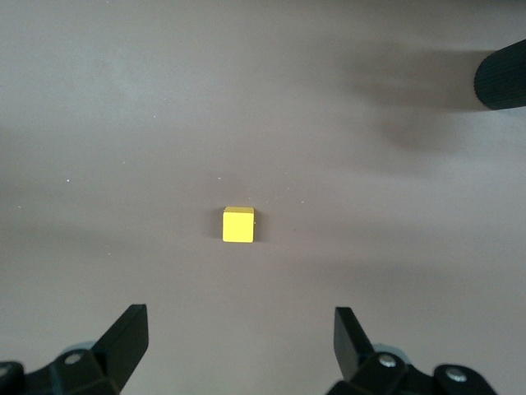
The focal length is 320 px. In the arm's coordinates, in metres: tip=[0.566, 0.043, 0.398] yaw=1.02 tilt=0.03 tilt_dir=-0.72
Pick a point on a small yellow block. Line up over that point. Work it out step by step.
Small yellow block: pixel (238, 218)
Going straight down, the gripper lands at: (257, 199)
Error right in the picture: about -0.031 m
Error up in the picture: about -0.022 m
Picture right, in the arm's axes = (cos(yaw), sin(yaw)) = (cos(1.02), sin(1.02)) = (0.523, 0.852)
Picture up, in the arm's axes = (-sin(yaw), cos(yaw)) = (-0.852, 0.523)
Move = error right * picture right + error up * picture up = -0.031 * (0.523, 0.852) + (-0.022) * (-0.852, 0.523) = (0.003, -0.038) m
New position = tip + move = (0.566, 0.043) + (0.003, -0.038) = (0.569, 0.005) m
Length of the move = sqrt(0.003^2 + (-0.038)^2) = 0.038 m
Lined up already (within 0.02 m)? 0.038 >= 0.02, so no
